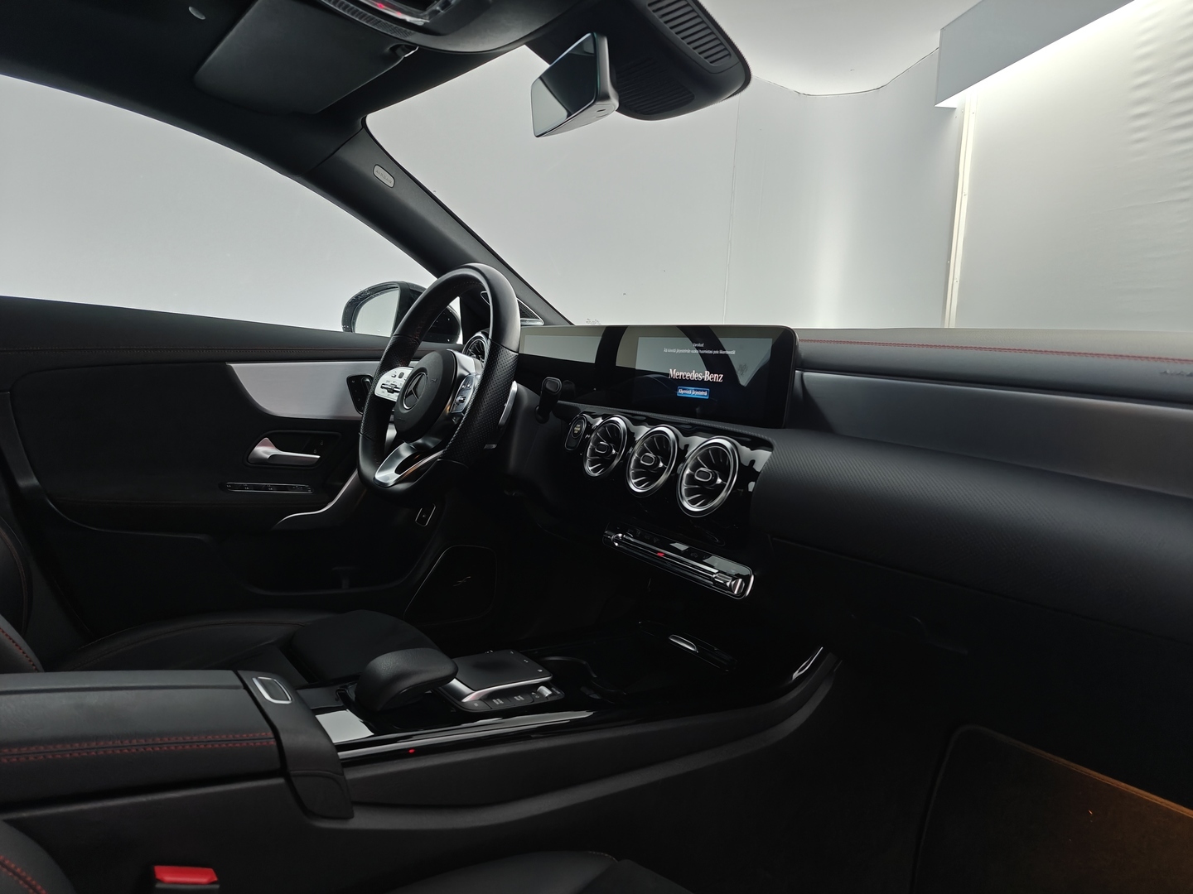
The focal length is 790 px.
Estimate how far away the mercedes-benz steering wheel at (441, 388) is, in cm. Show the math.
Endpoints: (484, 264), (396, 499)
Physical span ≈ 35.4 cm
Span in pixels = √((484 - 396)² + (499 - 264)²) = 251 px
Depth = focal length · physical span / span in pixels = 790 · 35.4 / 251 = 111.4 cm
